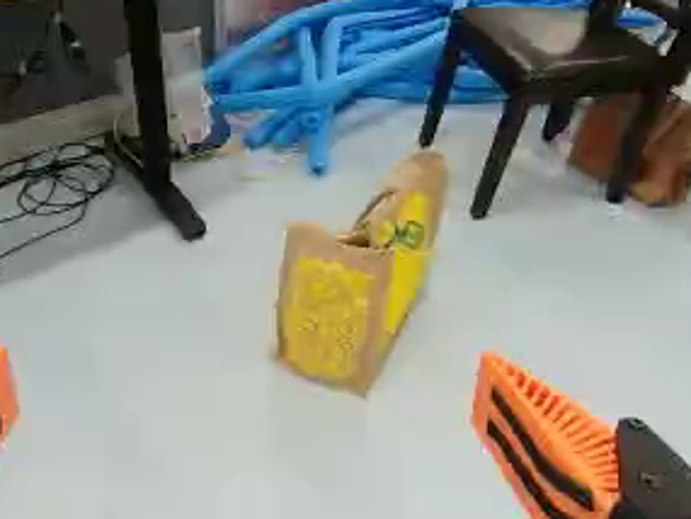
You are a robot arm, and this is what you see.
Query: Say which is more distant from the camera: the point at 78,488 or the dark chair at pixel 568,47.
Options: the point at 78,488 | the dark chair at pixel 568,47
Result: the dark chair at pixel 568,47
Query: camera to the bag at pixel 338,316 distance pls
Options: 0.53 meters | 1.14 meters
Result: 1.14 meters
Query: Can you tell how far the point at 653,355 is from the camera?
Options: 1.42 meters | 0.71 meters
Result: 1.42 meters
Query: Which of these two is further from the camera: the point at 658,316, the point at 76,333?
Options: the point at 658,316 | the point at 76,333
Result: the point at 658,316
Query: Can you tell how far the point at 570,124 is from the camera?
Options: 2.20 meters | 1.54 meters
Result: 2.20 meters
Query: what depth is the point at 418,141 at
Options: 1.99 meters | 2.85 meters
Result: 1.99 meters
